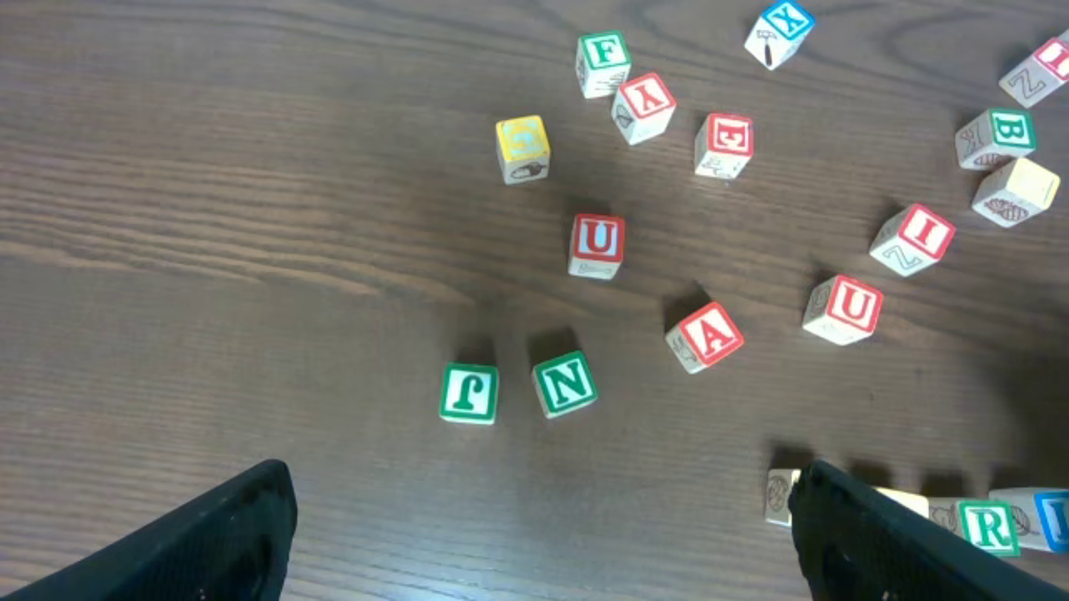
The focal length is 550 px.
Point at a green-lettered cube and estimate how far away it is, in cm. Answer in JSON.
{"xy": [470, 383], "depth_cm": 30.2}
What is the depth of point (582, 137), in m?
0.387
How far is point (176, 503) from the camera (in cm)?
30.5
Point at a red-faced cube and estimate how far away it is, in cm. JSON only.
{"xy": [704, 339], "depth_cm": 31.6}
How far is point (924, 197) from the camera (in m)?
0.385
